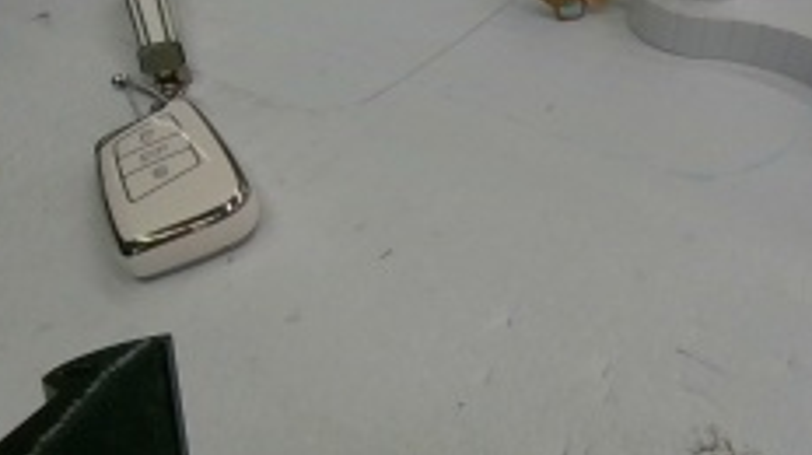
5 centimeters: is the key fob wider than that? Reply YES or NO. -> NO
